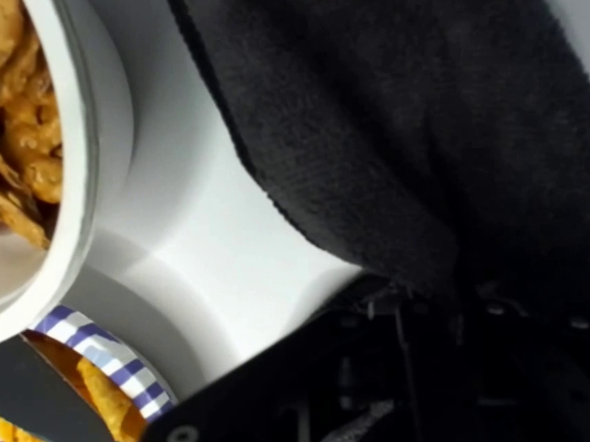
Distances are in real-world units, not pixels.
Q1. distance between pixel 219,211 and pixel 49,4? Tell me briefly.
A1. Straight-line distance, pixel 219,211 to pixel 49,4: 8.7 cm.

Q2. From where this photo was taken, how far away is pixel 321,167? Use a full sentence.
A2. The camera sees pixel 321,167 at a depth of 14.3 cm.

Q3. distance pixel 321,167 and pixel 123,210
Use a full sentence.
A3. A string stretched from pixel 321,167 to pixel 123,210 would measure 9.9 cm.

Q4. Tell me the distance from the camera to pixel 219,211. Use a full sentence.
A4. Measured from the camera, pixel 219,211 is 19.4 cm away.

